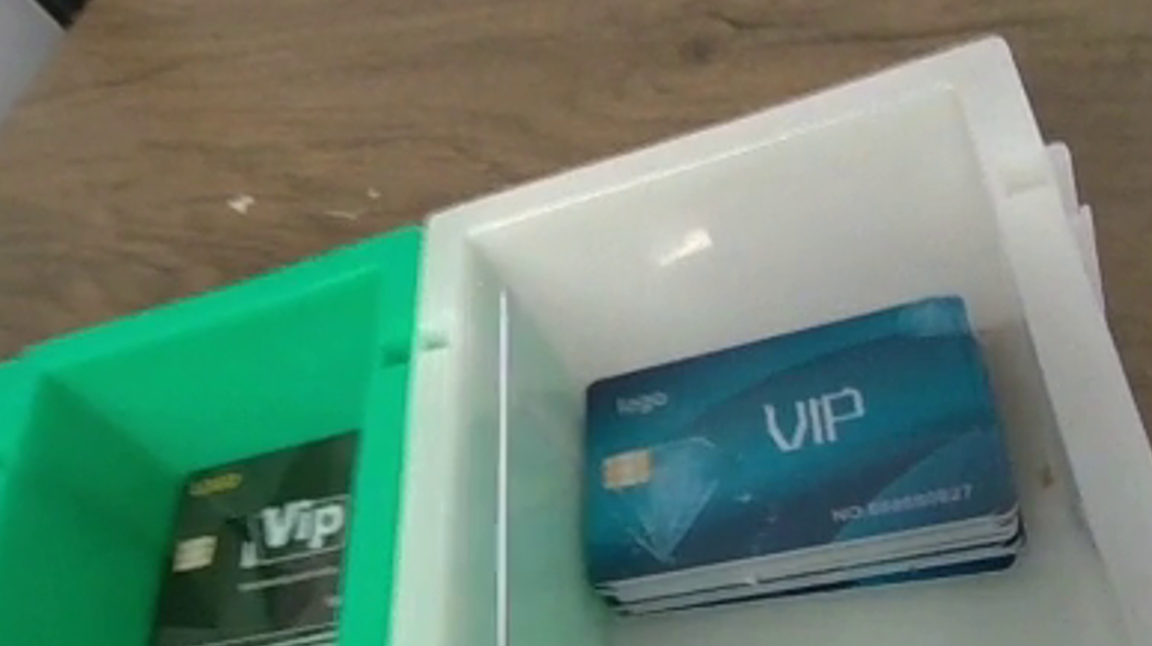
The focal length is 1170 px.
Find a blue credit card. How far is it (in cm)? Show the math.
Location: (840, 436)
Edges: (587, 463), (995, 414)
Apparent size = √((995 − 587)² + (463 − 414)²) = 411 px
Physical size ≈ 8.8 cm
Distance from the camera = focal length × physical size ÷ apparent size = 1170 × 8.8 ÷ 411 = 25.1 cm
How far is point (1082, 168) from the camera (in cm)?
27.9
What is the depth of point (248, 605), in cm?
29.0
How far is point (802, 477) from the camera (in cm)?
24.4
